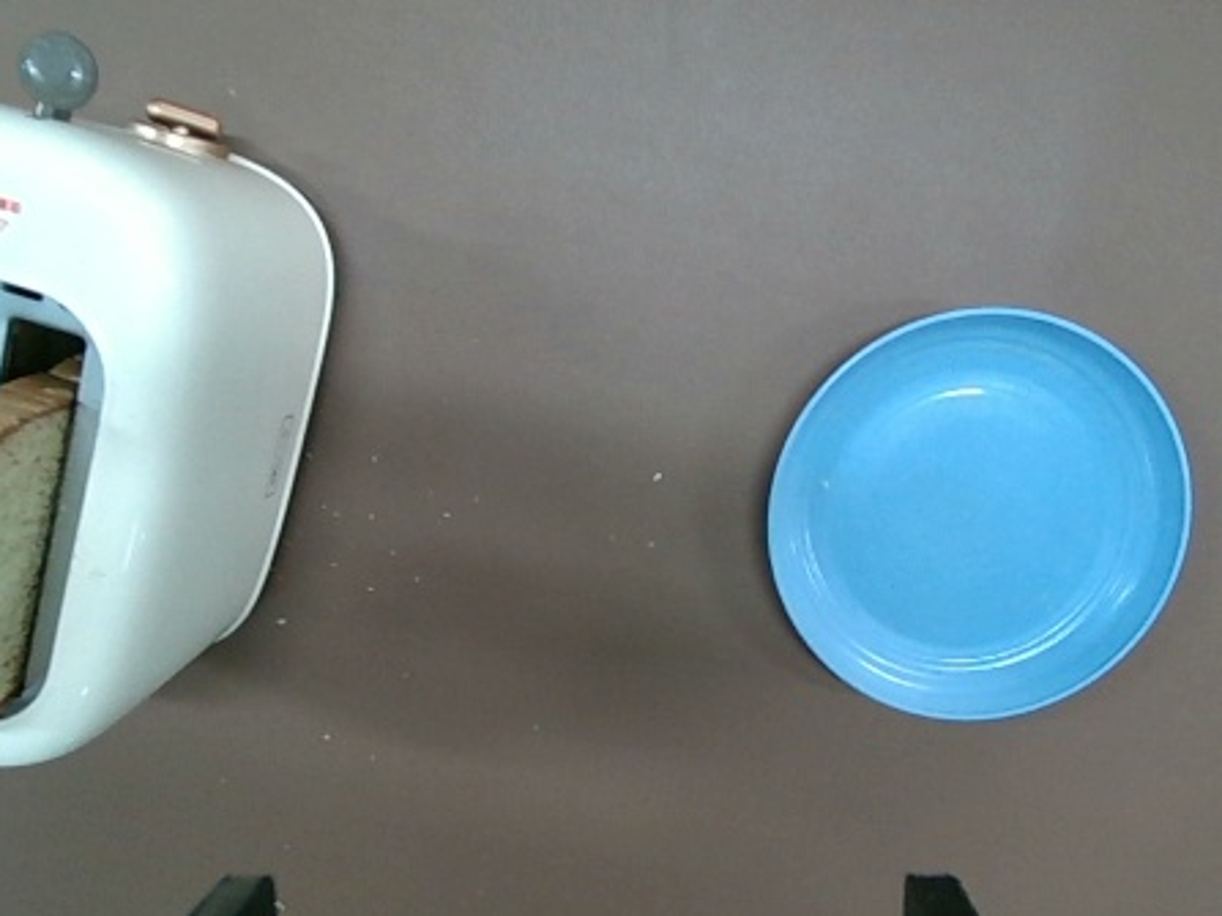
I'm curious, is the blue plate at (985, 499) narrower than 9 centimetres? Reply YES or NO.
NO.
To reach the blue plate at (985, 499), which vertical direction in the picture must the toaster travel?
Down.
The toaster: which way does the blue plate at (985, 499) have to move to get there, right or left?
Left.
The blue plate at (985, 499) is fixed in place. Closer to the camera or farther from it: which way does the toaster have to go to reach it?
Farther.
